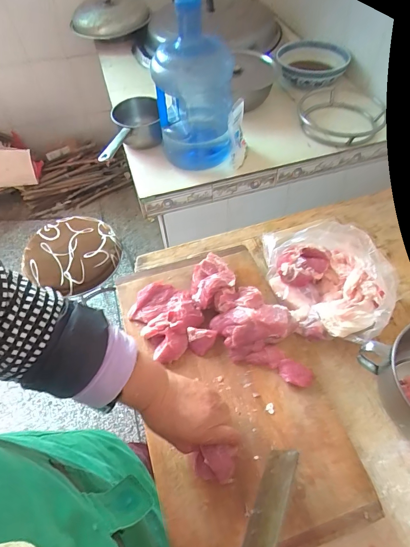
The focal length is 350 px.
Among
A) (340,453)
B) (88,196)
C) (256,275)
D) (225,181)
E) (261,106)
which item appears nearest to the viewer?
(340,453)

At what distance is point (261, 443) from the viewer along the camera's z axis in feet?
1.439

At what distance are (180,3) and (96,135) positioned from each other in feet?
4.834

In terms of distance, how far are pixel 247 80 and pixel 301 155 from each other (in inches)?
12.27

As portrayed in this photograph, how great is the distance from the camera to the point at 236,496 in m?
0.402

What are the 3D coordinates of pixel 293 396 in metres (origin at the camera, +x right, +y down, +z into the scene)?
(0.119, 0.166, 0.471)

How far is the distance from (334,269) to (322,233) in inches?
2.64

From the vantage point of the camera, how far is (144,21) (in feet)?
4.739

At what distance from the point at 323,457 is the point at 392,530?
0.381 feet

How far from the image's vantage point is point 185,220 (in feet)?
3.430

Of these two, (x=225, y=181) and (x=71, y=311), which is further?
(x=225, y=181)

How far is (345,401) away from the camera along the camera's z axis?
0.506 metres

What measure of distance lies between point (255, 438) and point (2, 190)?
1.908 metres

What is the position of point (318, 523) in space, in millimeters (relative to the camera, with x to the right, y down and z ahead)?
(127, 279, 388)

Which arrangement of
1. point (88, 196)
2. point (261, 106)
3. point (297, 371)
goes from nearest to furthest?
point (297, 371)
point (261, 106)
point (88, 196)

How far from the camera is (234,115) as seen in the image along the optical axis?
0.903 metres

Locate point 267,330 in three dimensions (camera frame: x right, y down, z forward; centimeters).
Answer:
(8.8, 8.1, 48.9)

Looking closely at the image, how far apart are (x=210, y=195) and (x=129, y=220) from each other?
911 millimetres

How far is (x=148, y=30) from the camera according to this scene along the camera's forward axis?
1418 mm

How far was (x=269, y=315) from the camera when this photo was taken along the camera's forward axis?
495 millimetres

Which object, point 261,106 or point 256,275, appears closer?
point 256,275

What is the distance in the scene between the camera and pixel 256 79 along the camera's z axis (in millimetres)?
1112

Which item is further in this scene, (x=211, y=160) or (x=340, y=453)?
(x=211, y=160)
